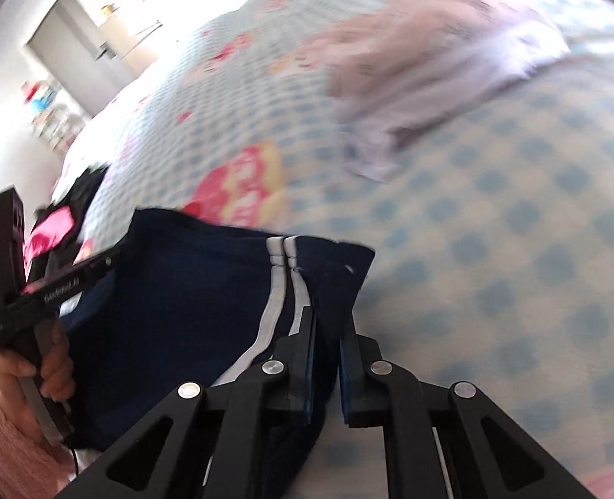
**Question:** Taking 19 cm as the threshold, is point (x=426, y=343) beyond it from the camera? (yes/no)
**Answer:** No.

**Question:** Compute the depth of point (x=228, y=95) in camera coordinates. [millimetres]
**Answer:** 367 mm.

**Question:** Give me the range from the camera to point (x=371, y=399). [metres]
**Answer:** 0.064 m.

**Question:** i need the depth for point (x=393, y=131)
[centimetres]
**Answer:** 17.2 cm.

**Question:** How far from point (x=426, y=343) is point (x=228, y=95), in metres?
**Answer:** 0.424 m.

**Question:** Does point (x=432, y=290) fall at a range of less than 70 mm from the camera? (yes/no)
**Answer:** No.

